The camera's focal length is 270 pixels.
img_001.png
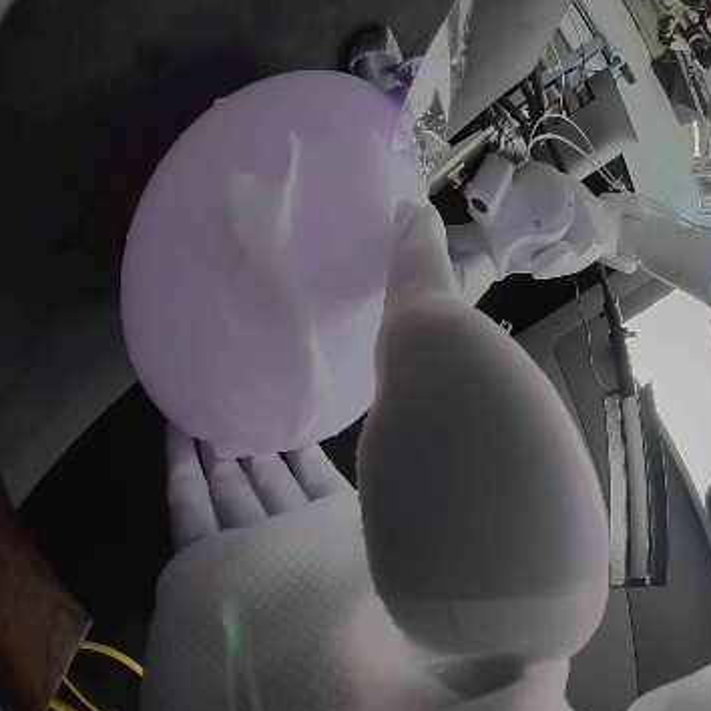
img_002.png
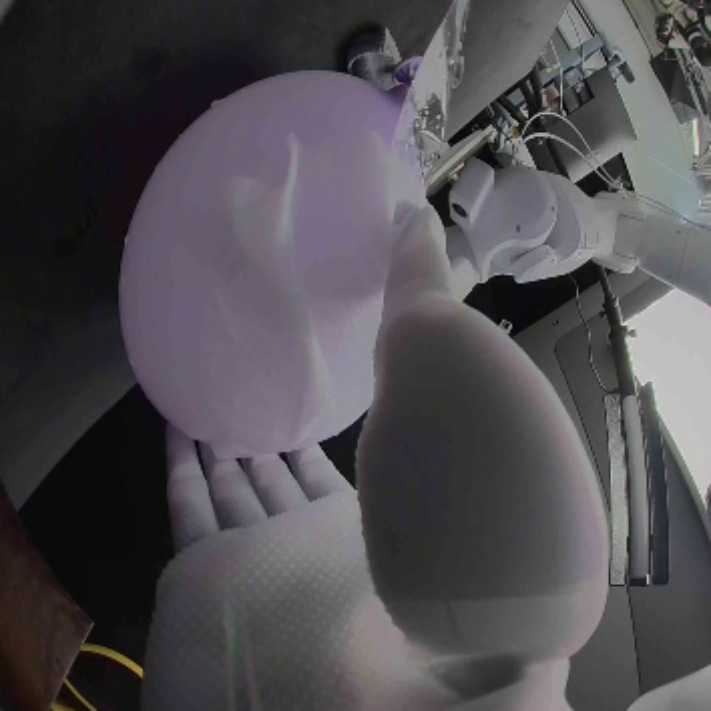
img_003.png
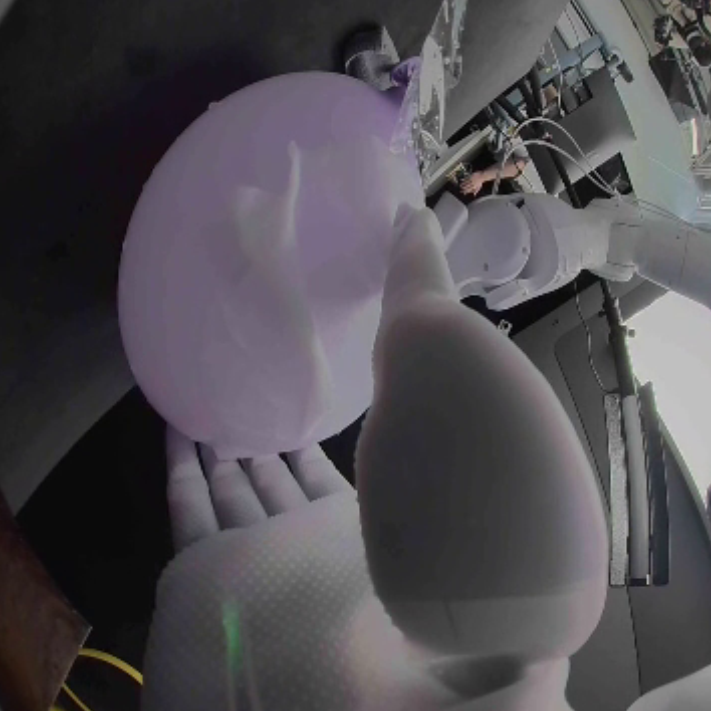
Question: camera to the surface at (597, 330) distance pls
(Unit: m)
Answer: approx. 1.66 m

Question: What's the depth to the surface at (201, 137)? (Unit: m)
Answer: approx. 0.07 m

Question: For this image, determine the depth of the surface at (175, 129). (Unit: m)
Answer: approx. 0.09 m

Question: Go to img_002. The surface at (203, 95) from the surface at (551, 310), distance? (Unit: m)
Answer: approx. 3.04 m

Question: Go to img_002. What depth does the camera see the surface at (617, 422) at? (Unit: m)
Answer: approx. 0.42 m

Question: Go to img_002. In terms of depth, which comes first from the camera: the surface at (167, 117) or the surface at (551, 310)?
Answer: the surface at (167, 117)

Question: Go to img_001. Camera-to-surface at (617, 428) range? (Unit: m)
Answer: approx. 0.41 m

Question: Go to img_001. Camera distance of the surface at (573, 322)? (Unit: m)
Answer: approx. 1.95 m

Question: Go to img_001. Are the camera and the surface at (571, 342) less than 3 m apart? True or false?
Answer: true

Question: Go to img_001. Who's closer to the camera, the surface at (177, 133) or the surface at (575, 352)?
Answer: the surface at (177, 133)

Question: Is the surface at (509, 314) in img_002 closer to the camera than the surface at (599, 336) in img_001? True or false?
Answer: false

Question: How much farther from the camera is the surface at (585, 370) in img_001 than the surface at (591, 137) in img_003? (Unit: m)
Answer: 0.80 m

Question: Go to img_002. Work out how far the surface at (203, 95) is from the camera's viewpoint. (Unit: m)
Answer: approx. 0.09 m

